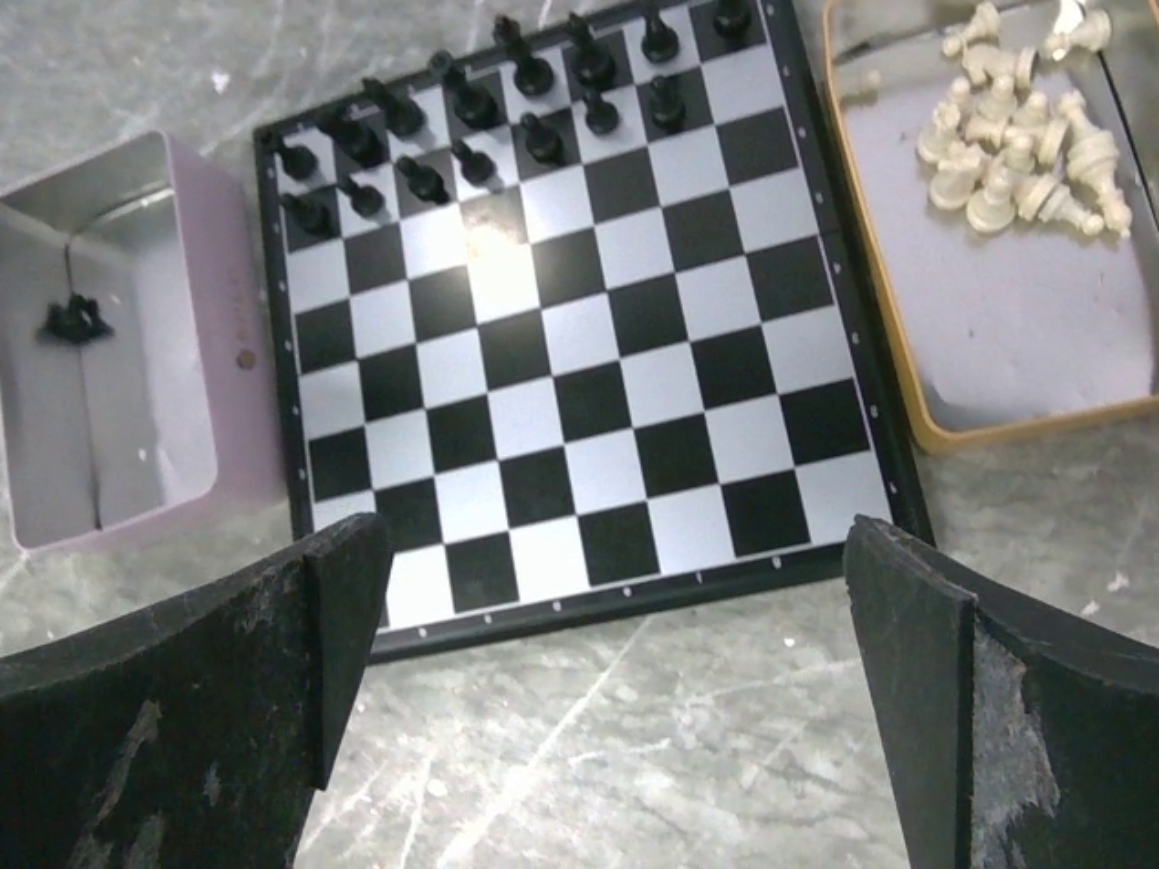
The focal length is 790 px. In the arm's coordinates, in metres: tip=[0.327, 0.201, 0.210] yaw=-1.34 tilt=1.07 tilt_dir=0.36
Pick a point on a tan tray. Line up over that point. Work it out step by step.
Tan tray: at (1059, 333)
Where the gripper would land: (731, 561)
Error right in the image ≈ 0.135 m
Error up in the image ≈ 0.093 m
Image right, in the arm's axes = (cos(yaw), sin(yaw)) = (cos(-1.34), sin(-1.34)) = (0.229, -0.973)
Image up, in the arm's axes = (-sin(yaw), cos(yaw)) = (0.973, 0.229)
Move = error right * image right + error up * image up = 0.135 * (0.229, -0.973) + 0.093 * (0.973, 0.229) = (0.121, -0.110) m
Target = tip + move = (0.327, 0.201) + (0.121, -0.110) = (0.448, 0.091) m
Length of the move = sqrt(0.121^2 + (-0.110)^2) = 0.164 m
Lined up to begin with (within 0.02 m)? 0.164 >= 0.02, so no
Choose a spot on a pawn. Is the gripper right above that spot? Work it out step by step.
Pawn: at (962, 37)
Where the gripper would land: (731, 561)
Error right in the image ≈ 0.105 m
Error up in the image ≈ 0.227 m
Image right, in the arm's axes = (cos(yaw), sin(yaw)) = (cos(-1.34), sin(-1.34)) = (0.229, -0.973)
Image up, in the arm's axes = (-sin(yaw), cos(yaw)) = (0.973, 0.229)
Move = error right * image right + error up * image up = 0.105 * (0.229, -0.973) + 0.227 * (0.973, 0.229) = (0.245, -0.050) m
Target = tip + move = (0.327, 0.201) + (0.245, -0.050) = (0.572, 0.151) m
Length of the move = sqrt(0.245^2 + (-0.050)^2) = 0.250 m
Lined up (within 0.02 m)? 0.250 >= 0.02, so no
